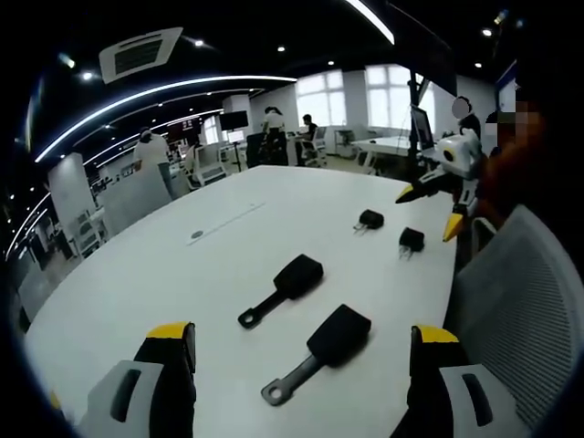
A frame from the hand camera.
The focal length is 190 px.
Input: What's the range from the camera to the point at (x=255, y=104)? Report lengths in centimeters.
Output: ~529.9 cm.
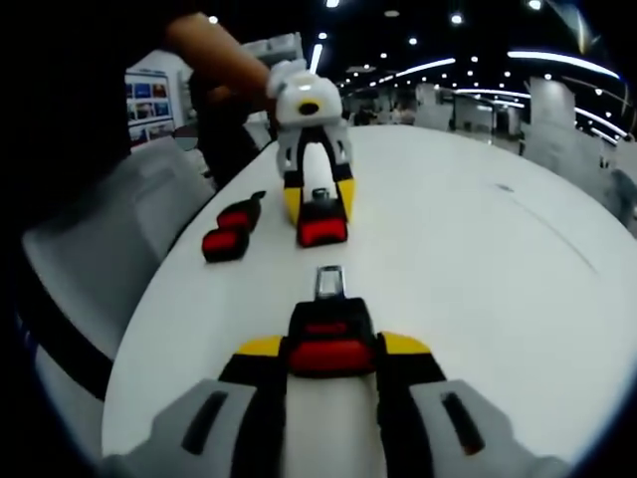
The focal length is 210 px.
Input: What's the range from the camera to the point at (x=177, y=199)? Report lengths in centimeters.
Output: ~33.4 cm.
